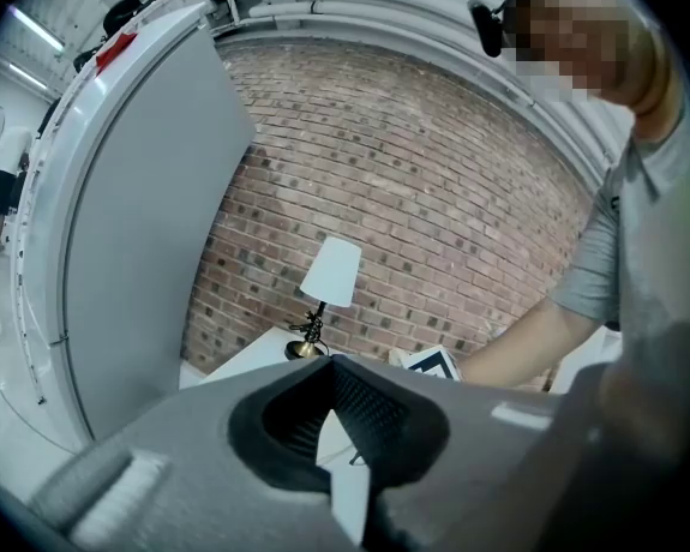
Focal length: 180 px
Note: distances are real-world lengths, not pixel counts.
distance between the point at (419, 225) and the point at (210, 359):
112.2 centimeters.
the point at (465, 249) depth value:
72.4 centimeters.
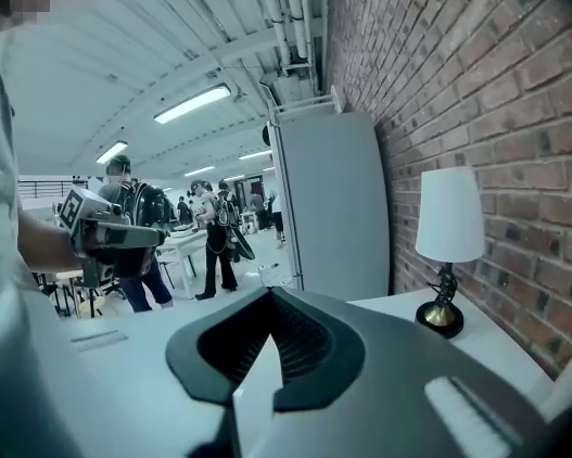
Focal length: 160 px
distance between the point at (333, 73) and the point at (303, 232):
159.6 centimeters.
the point at (333, 73) depth value:
115.1 centimeters.
